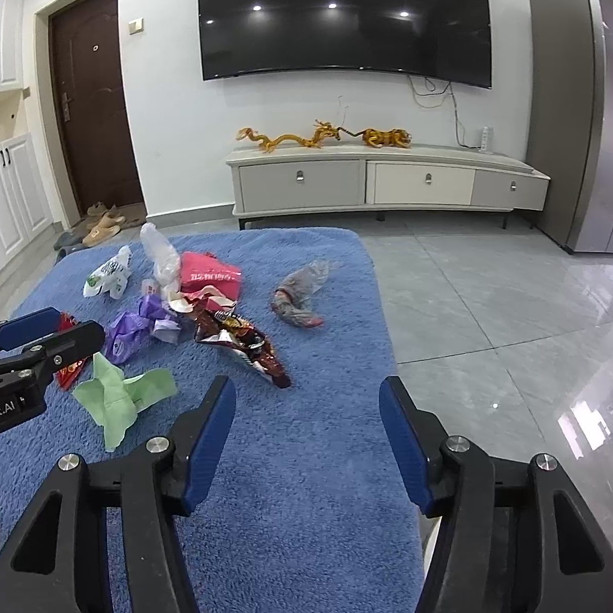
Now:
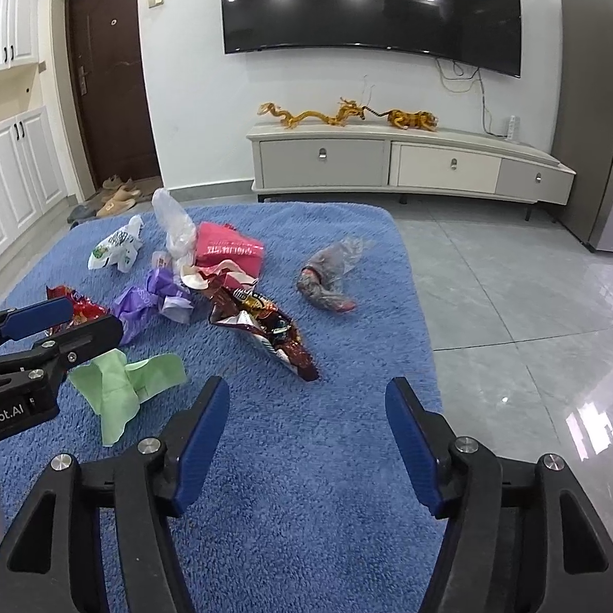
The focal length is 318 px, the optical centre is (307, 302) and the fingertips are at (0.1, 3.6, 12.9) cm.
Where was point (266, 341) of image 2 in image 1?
[244, 355]
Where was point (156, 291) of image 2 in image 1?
[147, 315]
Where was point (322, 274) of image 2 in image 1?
[293, 294]
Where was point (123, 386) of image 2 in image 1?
[123, 398]
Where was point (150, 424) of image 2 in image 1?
[146, 431]
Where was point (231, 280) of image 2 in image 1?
[213, 303]
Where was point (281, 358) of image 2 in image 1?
[258, 370]
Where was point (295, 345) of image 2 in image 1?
[269, 358]
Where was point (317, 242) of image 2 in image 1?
[289, 265]
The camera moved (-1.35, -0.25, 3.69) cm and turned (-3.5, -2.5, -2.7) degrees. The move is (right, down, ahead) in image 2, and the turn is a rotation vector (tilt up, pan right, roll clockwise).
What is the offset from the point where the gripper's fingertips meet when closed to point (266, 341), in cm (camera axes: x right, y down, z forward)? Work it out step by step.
Same point in image 1: (244, 355)
Lens distortion: small
With the camera's turn undone = (244, 355) rotated by (3.5, 2.5, 2.7) degrees = (257, 332)
Disparity in x = 257 − 266 = -9 px, too small to triangulate
Estimated depth ≈ 22.7 cm
Right of the camera = (x − centre x) × depth / focal length = (266 − 307) × 22.7 / 318 = -2.9 cm
Down from the camera = (y − centre y) × depth / focal length = (341 − 302) × 22.7 / 318 = 2.8 cm
Offset = (right, down, depth) − fingertips = (-2.9, 2.8, 22.7) − (0.1, 3.6, 12.9) = (-3.0, -0.8, 9.8) cm
Would closing now pinch that exact spot? no
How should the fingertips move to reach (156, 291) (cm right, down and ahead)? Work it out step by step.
Same point in image 1: (147, 315)
Lens distortion: too large to triangulate
Estimated depth ≈ 26.3 cm
Right of the camera ≈ -13.6 cm
Down from the camera ≈ -1.0 cm
Offset = (right, down, depth) − fingertips = (-13.6, -1.0, 26.3) − (0.1, 3.6, 12.9) = (-13.7, -4.6, 13.4) cm
Would closing now pinch that exact spot? no
